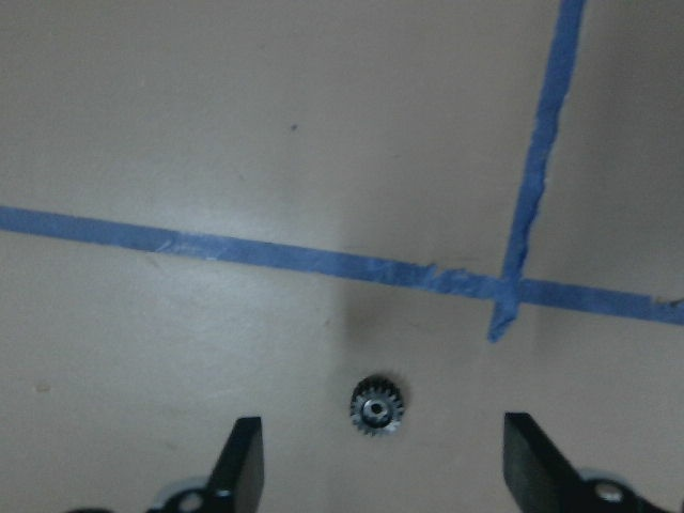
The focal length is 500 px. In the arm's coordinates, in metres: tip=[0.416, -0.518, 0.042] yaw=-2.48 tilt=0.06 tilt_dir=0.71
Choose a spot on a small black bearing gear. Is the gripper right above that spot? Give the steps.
Small black bearing gear: pixel (376, 398)
Spot straight below the gripper: (380, 387)
Offset right in the image ≈ -0.002 m
Offset up in the image ≈ -0.005 m
Image right, in the arm's axes = (cos(yaw), sin(yaw)) = (cos(-2.48), sin(-2.48)) = (-0.789, -0.614)
Image up, in the arm's axes = (-sin(yaw), cos(yaw)) = (0.614, -0.789)
Move = offset right × image right + offset up × image up = -0.002 × (-0.789, -0.614) + (-0.005) × (0.614, -0.789) = (-0.001, 0.005) m
Goal = tip + move = (0.416, -0.518) + (-0.001, 0.005) = (0.415, -0.513) m
Distance to move = √((-0.001)² + 0.005²) = 0.005 m
Lined up (within 0.02 m)? 0.005 < 0.02, so yes
